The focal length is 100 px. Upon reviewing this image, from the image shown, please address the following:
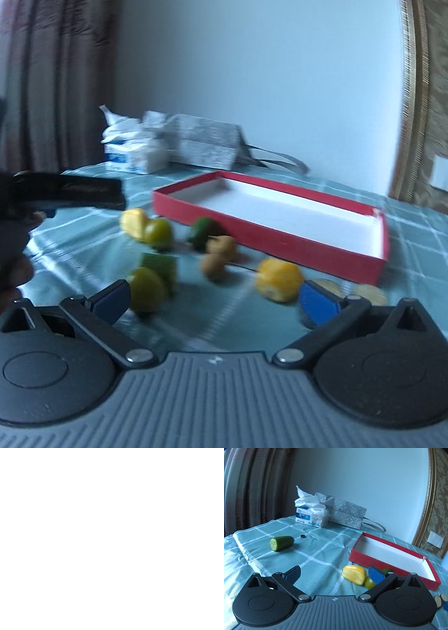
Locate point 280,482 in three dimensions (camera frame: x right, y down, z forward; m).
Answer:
(-0.531, -0.568, 0.802)

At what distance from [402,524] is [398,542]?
0.939ft

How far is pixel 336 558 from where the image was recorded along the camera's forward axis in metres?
0.265

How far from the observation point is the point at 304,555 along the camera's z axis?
251 millimetres

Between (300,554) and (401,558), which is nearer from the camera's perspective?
(300,554)

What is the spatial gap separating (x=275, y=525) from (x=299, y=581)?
29.6cm

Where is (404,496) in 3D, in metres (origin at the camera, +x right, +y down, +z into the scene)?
(0.527, -0.342, 0.617)

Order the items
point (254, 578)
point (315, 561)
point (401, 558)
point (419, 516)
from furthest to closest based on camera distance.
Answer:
point (419, 516) → point (401, 558) → point (315, 561) → point (254, 578)

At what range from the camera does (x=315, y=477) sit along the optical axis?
802mm

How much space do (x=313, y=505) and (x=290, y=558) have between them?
28.2 centimetres

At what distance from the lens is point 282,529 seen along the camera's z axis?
356 millimetres

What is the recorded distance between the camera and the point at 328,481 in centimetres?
78.6

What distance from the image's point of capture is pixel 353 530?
0.503 meters

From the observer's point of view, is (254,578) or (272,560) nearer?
(254,578)

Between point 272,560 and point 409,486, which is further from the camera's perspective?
point 409,486

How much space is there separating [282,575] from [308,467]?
3.347 feet

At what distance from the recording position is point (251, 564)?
0.553 ft

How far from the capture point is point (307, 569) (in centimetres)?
21.1

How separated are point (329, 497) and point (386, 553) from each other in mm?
397

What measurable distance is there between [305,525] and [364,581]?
13.29 inches

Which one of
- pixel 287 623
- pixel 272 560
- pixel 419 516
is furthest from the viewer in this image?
pixel 419 516

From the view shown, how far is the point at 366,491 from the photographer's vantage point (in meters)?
0.716

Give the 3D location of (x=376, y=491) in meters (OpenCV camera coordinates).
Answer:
(0.317, -0.375, 0.690)
